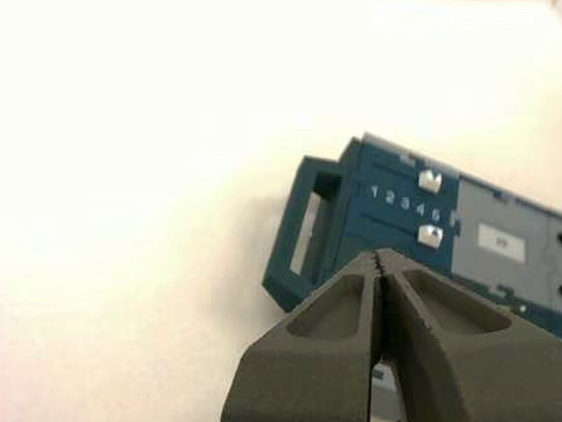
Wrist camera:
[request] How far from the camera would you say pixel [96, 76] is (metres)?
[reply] ~0.507 m.
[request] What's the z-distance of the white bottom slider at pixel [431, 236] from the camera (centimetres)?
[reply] ~45.1 cm.
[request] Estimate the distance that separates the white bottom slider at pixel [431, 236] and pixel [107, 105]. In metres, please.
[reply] ~0.303 m.
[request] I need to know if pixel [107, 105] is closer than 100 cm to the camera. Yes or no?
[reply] Yes.
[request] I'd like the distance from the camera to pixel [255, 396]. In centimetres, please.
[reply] ~7.5 cm.
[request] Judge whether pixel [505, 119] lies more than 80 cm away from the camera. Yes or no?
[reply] No.
